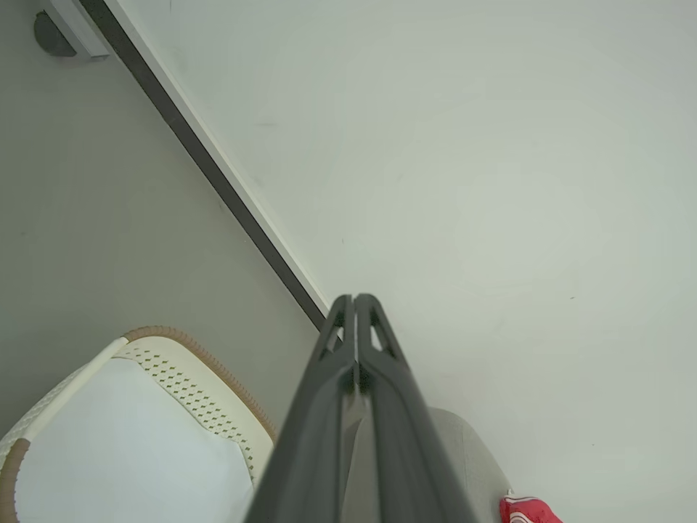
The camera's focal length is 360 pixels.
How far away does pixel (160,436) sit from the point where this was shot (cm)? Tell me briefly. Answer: Pixel (160,436) sits about 43.4cm away.
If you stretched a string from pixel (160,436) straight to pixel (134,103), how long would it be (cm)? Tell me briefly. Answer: About 59.6cm.
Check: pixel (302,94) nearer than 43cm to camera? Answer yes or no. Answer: no
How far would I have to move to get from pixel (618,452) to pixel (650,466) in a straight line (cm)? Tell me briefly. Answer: It comes to 12.1cm.
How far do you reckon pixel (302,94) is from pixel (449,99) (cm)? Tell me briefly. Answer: It's about 26.3cm.
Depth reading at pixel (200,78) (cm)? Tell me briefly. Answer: Looks like 67.9cm.
